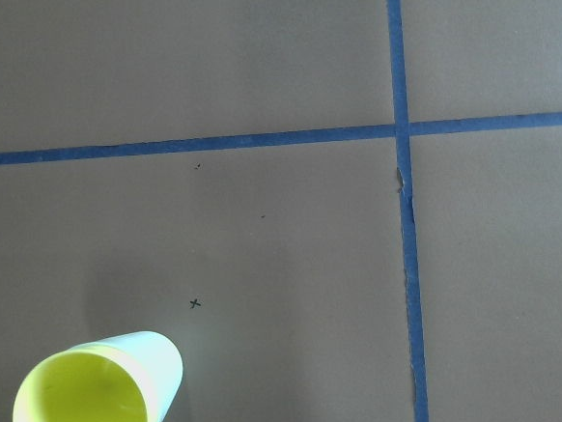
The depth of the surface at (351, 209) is 34 centimeters.
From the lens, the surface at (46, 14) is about 37 centimeters away.
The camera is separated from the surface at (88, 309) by 35 centimeters.
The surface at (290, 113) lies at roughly 35 centimeters from the camera.
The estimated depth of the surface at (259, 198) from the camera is 35 centimeters.
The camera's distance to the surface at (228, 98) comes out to 35 centimeters.
